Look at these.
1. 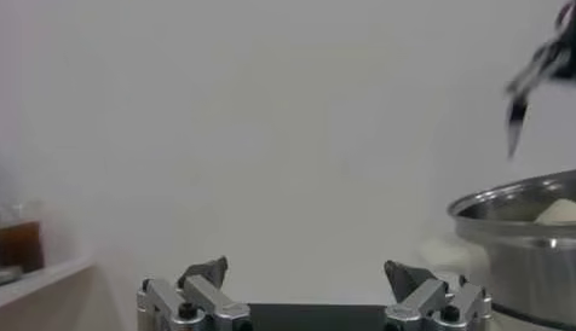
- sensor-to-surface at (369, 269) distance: 27.6 inches.
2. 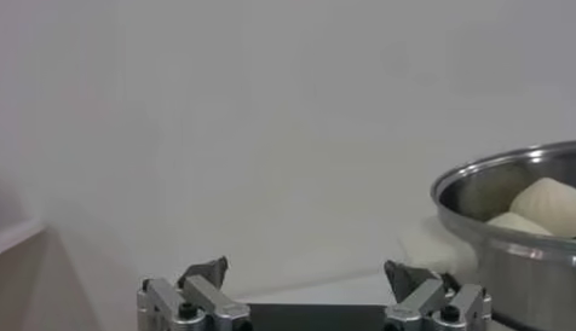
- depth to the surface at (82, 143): 26.2 inches.
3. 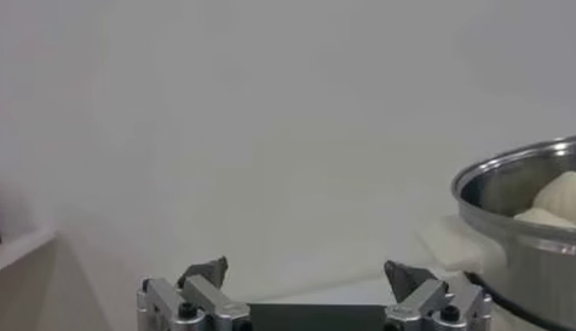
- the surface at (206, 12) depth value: 24.1 inches.
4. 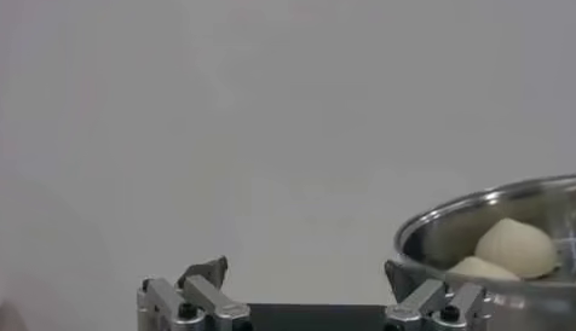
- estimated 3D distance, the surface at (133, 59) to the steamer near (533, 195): 23.3 inches.
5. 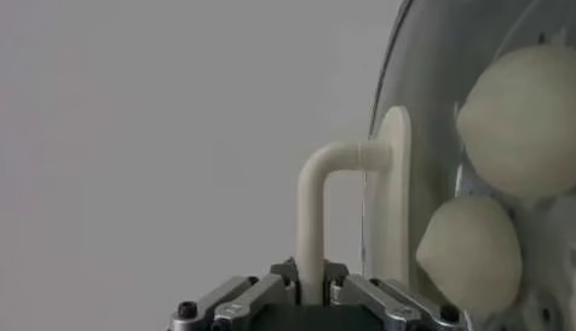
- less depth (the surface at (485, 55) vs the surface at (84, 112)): The surface at (485, 55).
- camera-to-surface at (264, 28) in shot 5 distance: 20.9 inches.
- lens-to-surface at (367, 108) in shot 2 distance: 25.4 inches.
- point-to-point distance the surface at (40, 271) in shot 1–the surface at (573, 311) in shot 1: 30.2 inches.
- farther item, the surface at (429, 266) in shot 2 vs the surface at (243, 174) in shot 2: The surface at (243, 174) in shot 2.
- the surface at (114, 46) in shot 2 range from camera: 24.9 inches.
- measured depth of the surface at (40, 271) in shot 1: 27.3 inches.
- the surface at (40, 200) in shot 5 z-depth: 19.7 inches.
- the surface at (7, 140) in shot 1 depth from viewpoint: 29.9 inches.
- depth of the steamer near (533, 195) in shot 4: 17.7 inches.
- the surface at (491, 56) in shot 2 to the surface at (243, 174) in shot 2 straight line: 17.3 inches.
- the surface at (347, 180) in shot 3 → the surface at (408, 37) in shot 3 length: 9.6 inches.
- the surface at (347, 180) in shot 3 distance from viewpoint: 25.8 inches.
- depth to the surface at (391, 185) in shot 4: 26.2 inches.
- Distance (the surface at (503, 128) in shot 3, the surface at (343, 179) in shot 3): 10.5 inches.
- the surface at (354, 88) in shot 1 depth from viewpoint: 27.3 inches.
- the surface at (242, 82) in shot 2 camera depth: 25.2 inches.
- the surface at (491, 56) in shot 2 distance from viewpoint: 24.6 inches.
